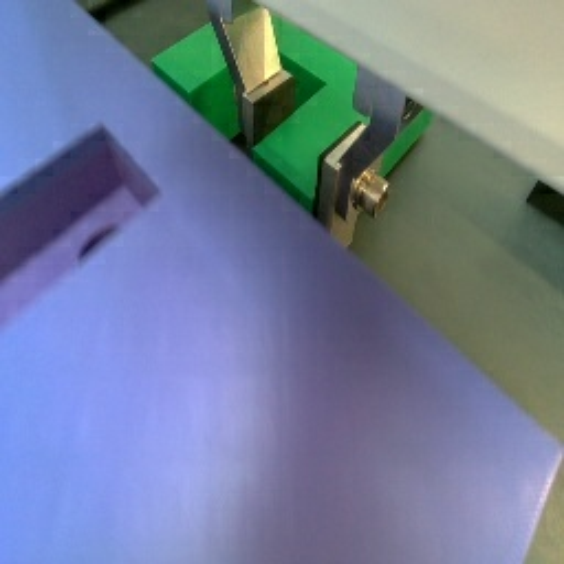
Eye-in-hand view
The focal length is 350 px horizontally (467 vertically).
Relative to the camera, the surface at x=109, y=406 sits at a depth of 2.7 inches.
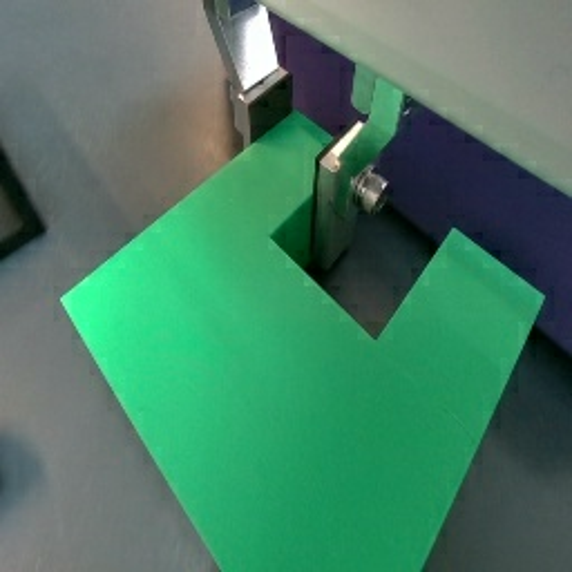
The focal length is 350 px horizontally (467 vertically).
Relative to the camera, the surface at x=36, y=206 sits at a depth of 6.2 inches.
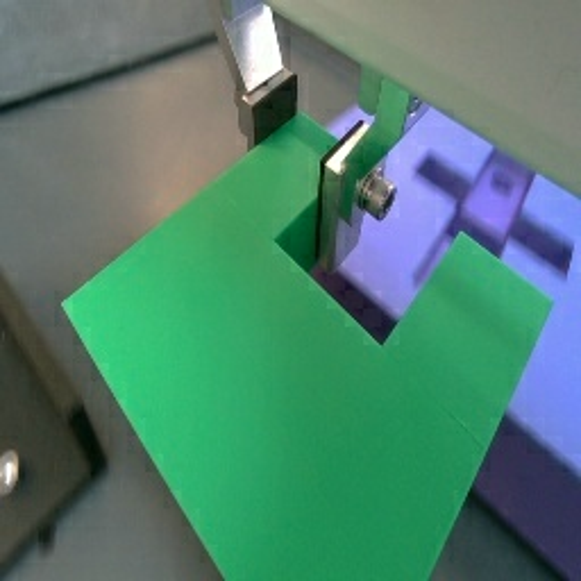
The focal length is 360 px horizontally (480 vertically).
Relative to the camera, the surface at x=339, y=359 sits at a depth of 3.6 inches.
